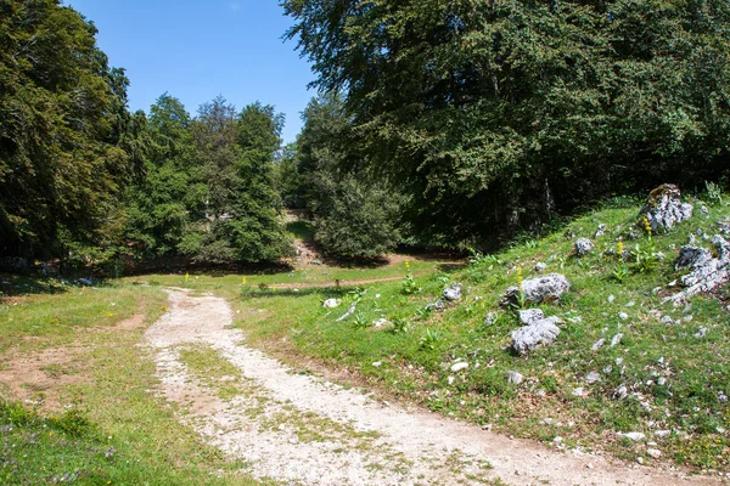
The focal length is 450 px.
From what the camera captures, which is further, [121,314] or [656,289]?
[121,314]

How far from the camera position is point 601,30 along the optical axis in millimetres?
14242

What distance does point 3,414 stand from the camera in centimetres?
520

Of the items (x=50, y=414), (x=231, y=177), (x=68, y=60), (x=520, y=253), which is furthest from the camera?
(x=231, y=177)

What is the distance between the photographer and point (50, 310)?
14.9 meters

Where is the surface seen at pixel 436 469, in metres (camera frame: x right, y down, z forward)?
(0.78, 2.50, 4.97)

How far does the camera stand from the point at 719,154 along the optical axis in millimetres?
13000

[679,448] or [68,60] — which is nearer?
[679,448]

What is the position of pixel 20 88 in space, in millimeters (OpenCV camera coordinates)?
(-11793, -5304, 15414)

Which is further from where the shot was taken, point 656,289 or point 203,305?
point 203,305

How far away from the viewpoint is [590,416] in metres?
5.69

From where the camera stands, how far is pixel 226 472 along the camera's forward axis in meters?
5.10

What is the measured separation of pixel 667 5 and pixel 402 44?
791 cm

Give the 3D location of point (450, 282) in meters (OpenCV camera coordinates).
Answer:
(2.21, 1.02, 11.59)

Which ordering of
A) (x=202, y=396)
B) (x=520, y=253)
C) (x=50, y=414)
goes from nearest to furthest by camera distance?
(x=50, y=414) → (x=202, y=396) → (x=520, y=253)

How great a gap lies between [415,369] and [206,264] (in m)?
40.9

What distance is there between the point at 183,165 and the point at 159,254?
375 inches

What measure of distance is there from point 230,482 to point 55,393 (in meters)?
5.33

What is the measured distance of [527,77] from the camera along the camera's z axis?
13.9m

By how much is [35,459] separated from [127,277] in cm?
3765

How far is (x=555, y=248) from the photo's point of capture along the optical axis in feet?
36.1

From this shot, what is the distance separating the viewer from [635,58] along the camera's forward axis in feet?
45.6

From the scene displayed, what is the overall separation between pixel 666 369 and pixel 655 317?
1271 mm
